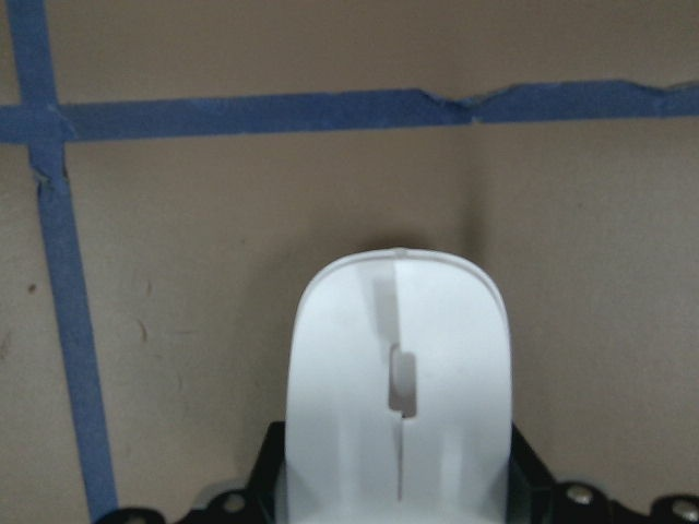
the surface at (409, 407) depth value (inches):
5.0
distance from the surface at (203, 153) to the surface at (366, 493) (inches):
3.9
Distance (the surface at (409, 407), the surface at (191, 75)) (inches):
4.1
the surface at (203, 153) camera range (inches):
5.5
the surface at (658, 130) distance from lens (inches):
5.4
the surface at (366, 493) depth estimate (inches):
5.1
